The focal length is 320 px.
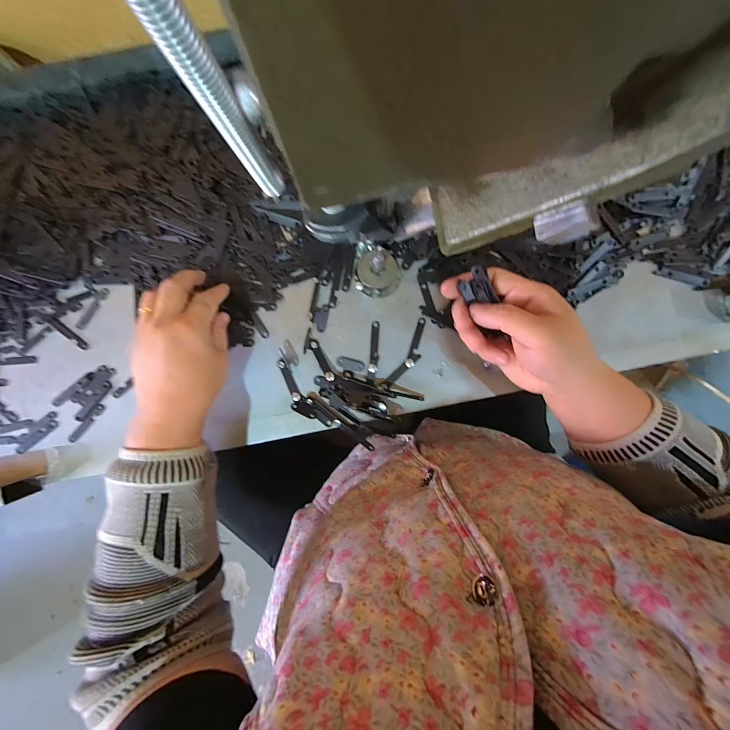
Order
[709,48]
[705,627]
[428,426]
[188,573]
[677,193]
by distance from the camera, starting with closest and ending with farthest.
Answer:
1. [709,48]
2. [705,627]
3. [188,573]
4. [677,193]
5. [428,426]

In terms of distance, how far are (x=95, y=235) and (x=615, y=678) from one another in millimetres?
520

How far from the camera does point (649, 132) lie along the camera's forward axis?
0.346 feet

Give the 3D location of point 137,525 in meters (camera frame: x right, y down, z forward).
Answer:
(-0.174, 0.122, 0.245)

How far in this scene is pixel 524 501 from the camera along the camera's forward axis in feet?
0.77

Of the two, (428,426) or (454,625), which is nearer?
(454,625)

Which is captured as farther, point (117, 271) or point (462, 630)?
point (117, 271)

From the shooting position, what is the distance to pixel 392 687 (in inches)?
6.40

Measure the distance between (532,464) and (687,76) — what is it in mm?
261

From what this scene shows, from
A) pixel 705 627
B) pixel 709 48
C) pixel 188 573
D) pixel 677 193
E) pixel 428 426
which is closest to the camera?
pixel 709 48

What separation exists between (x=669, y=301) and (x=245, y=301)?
0.45 metres

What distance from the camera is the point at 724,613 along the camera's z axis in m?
0.15

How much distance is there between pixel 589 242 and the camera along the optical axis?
1.072 feet

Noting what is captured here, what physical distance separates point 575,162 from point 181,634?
389 mm

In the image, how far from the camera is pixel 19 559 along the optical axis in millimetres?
1216

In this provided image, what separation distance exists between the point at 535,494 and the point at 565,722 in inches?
4.84

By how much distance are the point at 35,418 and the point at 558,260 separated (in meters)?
0.57

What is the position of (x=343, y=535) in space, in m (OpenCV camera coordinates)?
(-0.018, 0.145, 0.272)

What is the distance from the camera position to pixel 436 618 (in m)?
0.19

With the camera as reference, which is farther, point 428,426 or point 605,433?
point 428,426

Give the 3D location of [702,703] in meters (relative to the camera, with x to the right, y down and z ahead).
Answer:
(0.140, 0.141, 0.133)

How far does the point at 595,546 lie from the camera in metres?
0.19

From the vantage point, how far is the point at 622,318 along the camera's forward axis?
343 mm
